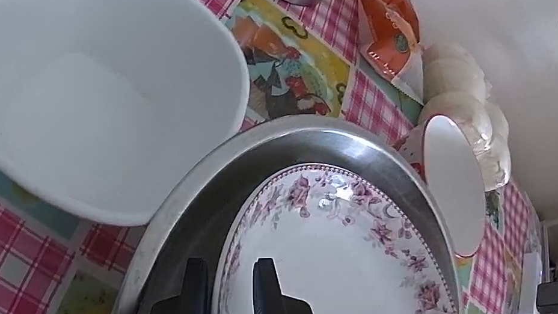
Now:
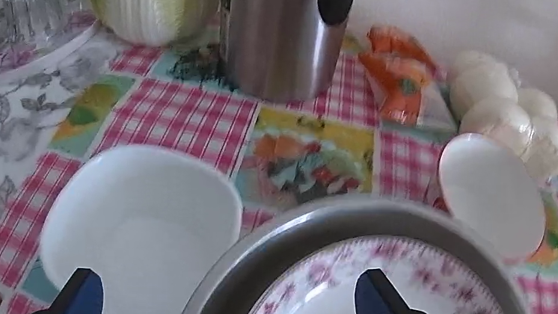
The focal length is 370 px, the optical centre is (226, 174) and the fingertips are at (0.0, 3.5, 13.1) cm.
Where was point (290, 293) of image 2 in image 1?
[273, 202]
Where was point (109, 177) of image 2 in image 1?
out of view
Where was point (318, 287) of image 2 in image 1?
[294, 209]
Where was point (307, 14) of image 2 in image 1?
out of view
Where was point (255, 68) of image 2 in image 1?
out of view
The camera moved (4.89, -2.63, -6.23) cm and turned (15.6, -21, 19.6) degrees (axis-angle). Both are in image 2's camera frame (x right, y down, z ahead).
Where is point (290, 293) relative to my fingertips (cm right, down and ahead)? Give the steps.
In image 1: (273, 202)
Lens distortion: small
Corrected for the turn = (273, 202) rotated by (-15.6, 21, -19.6) degrees = (458, 270)
Parallax in x = 458 - 290 = 168 px
Pixels from centre = 458 - 226 = 232 px
Depth = (focal length × move right - pixels from centre × move ahead) / parallax = (370 × 4.89 - 232 × (-6.23)) / 168 = (1809.3 - (-1445.36)) / 168 = 3254.66 / 168 = 19.4 cm
Right of the camera ≈ 3.5 cm
Down from the camera ≈ 6.5 cm
Offset = (right, down, depth) - fingertips = (3.5, 6.5, 19.4) - (0.0, 3.5, 13.1) = (3.5, 3.0, 6.3) cm
Would the fingertips close on that exact spot? no
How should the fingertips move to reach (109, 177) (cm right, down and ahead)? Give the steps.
In image 1: out of view, so can't triangulate
Depth ≈ 23.2 cm
Right of the camera ≈ -7.6 cm
Down from the camera ≈ 0.2 cm
Offset = (right, down, depth) - fingertips = (-7.6, 0.2, 23.2) - (0.0, 3.5, 13.1) = (-7.6, -3.3, 10.1) cm
Would the fingertips close on that exact spot? no
